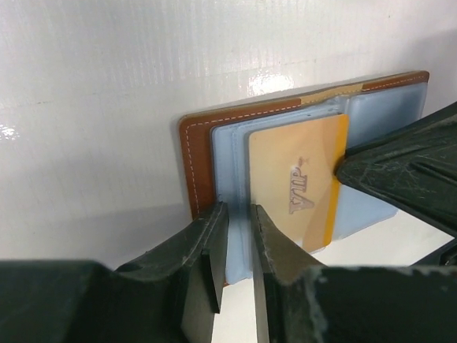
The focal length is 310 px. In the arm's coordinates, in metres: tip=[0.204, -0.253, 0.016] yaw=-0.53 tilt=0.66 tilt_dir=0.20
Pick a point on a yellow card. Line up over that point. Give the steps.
Yellow card: pixel (295, 157)
Where the gripper would land: (228, 201)
Error right in the picture ≈ 0.035 m
Error up in the picture ≈ 0.017 m
Picture right, in the arm's axes = (cos(yaw), sin(yaw)) = (cos(-0.53), sin(-0.53)) = (0.863, -0.506)
Picture up, in the arm's axes = (-sin(yaw), cos(yaw)) = (0.506, 0.863)
Move = error right × picture right + error up × picture up = 0.035 × (0.863, -0.506) + 0.017 × (0.506, 0.863) = (0.039, -0.003) m
Goal = tip + move = (0.204, -0.253) + (0.039, -0.003) = (0.243, -0.256) m
Length of the move = √(0.039² + (-0.003)²) = 0.039 m
Lined up to begin with (within 0.02 m)? 0.039 ≥ 0.02, so no
